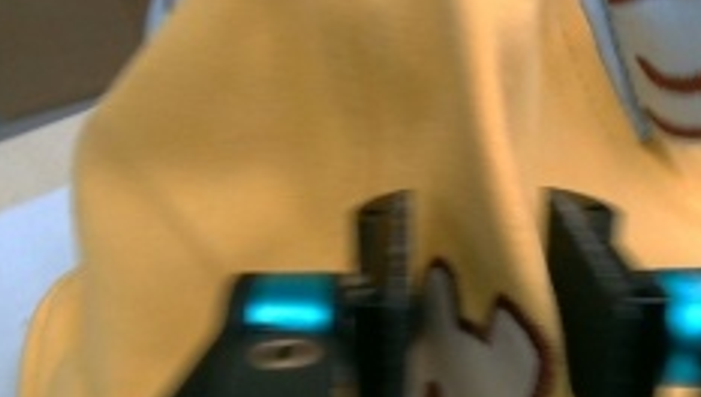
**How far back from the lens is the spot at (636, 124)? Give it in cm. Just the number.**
10.9

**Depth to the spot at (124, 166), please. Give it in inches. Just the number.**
5.0

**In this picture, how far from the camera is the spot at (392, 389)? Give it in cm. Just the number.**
7.9

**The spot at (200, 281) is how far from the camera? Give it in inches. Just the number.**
4.5

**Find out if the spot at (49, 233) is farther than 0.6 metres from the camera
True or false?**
false

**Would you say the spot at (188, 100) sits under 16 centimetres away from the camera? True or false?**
true

